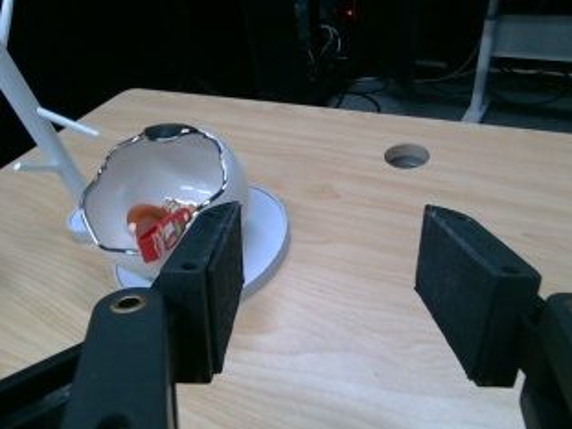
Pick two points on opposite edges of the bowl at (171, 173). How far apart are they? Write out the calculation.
Actual size: about 13.0 cm
Edges: (94, 242), (225, 143)
Size in the image = sqrt((225 - 94)^2 + (242 - 143)^2) = 164 px
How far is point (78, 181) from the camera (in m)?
0.404
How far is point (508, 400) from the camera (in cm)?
24.8
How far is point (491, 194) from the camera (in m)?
0.385
